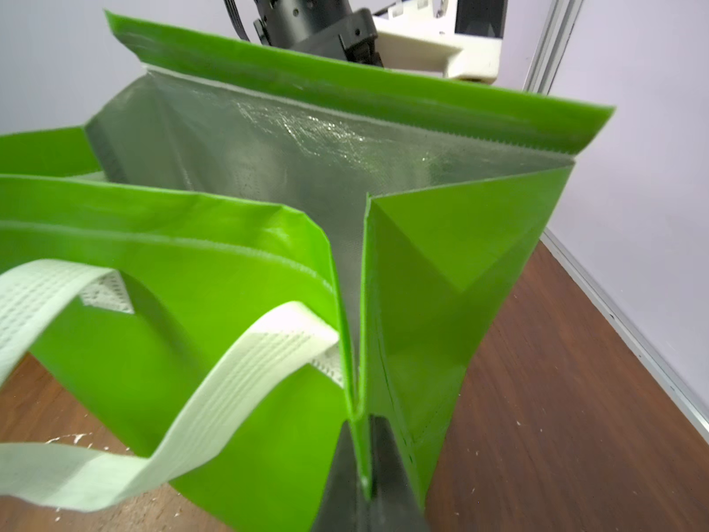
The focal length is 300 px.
lens-to-point (605, 509) distance	24.3 centimetres.
camera depth of point (547, 271)	46.0 centimetres.
point-to-point distance point (12, 412)–point (317, 67)	41.6 centimetres.
camera depth of point (12, 412)	28.4 centimetres.
point (28, 286) distance from lens	8.9 centimetres.
distance camera to point (73, 434)	27.1 centimetres.
deeper of point (317, 67) and point (23, 413)	Point (23, 413).
